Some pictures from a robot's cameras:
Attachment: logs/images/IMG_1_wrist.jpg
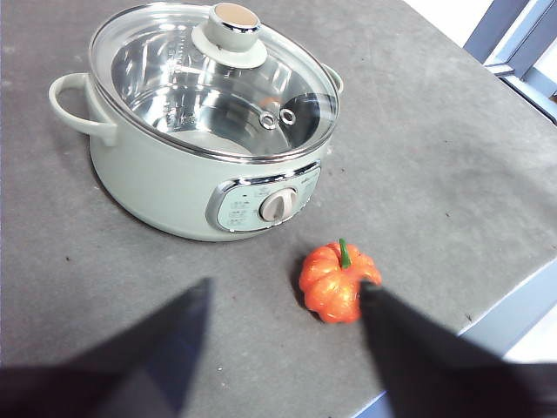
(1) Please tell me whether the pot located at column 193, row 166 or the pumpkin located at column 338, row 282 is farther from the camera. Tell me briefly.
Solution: The more distant is the pumpkin.
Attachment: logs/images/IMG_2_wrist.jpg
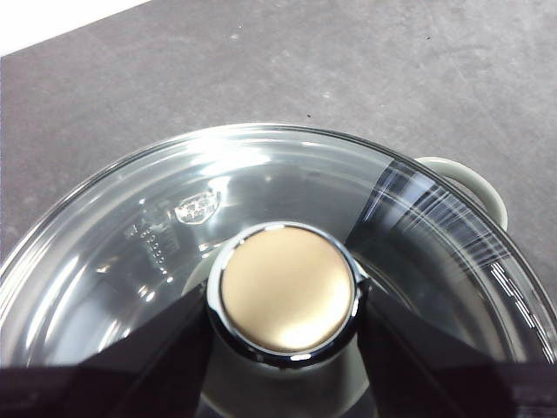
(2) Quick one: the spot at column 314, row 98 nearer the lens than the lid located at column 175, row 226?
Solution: no
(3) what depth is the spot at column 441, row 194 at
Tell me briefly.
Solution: It's about 217 millimeters away.
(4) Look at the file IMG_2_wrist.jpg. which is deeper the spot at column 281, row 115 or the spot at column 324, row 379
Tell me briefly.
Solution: The spot at column 281, row 115 is farther.
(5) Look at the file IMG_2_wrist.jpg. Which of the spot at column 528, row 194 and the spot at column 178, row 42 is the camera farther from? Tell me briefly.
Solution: The spot at column 178, row 42 is further.
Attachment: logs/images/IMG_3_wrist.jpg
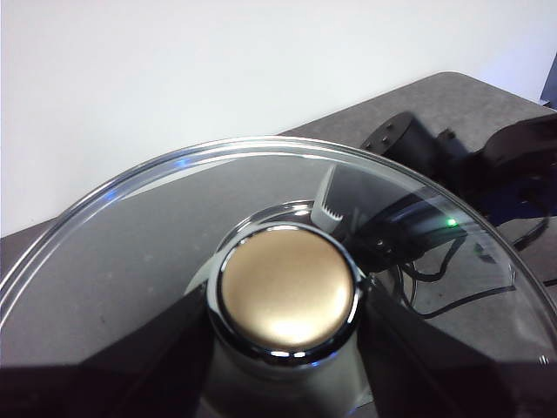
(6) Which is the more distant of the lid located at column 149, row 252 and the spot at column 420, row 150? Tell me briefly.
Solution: That would be the spot at column 420, row 150.
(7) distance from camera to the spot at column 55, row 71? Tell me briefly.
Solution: Roughly 636 millimeters.
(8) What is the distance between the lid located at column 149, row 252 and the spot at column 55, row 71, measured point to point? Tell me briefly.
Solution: Close to 597 millimeters.
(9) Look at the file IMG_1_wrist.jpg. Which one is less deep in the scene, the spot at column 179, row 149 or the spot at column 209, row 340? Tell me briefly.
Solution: The spot at column 179, row 149 is nearer.
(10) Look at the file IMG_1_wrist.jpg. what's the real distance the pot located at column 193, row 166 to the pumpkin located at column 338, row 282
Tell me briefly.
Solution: Just about 176 millimeters.
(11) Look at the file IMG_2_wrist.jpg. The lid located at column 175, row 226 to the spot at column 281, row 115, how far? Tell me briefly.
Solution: Estimated: 251 millimeters.
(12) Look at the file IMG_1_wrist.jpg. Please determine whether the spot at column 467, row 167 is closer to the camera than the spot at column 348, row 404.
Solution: no
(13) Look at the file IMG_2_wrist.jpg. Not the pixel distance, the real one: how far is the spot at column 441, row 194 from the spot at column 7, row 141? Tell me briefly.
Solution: It comes to 408 millimeters.
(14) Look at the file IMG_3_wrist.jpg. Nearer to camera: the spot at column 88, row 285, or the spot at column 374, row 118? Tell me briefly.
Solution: The spot at column 88, row 285, it seems.
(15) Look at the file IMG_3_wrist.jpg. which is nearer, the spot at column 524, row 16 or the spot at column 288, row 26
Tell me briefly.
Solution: Closer: the spot at column 288, row 26
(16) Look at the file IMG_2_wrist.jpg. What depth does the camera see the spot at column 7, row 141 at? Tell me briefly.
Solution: It's roughly 395 millimeters from the lens.
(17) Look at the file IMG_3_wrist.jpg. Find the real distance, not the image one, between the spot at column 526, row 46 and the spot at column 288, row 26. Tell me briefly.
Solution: I'd say 967 millimeters.
